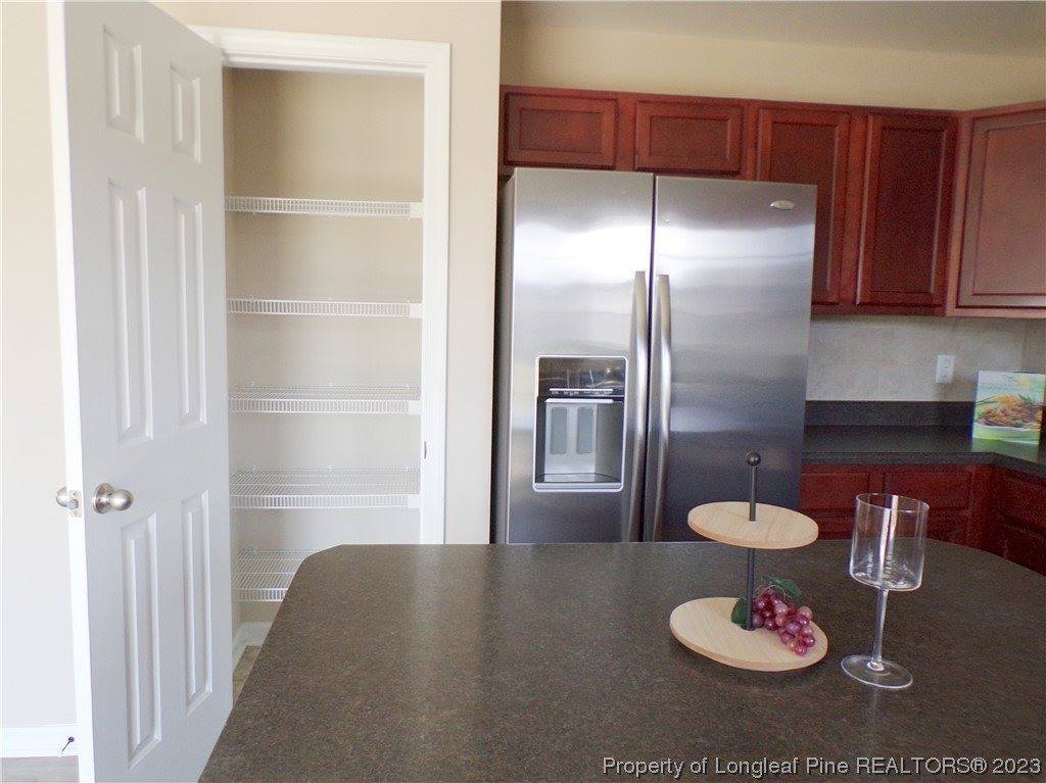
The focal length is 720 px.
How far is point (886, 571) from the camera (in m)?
0.81
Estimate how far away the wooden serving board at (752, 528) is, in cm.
93.3
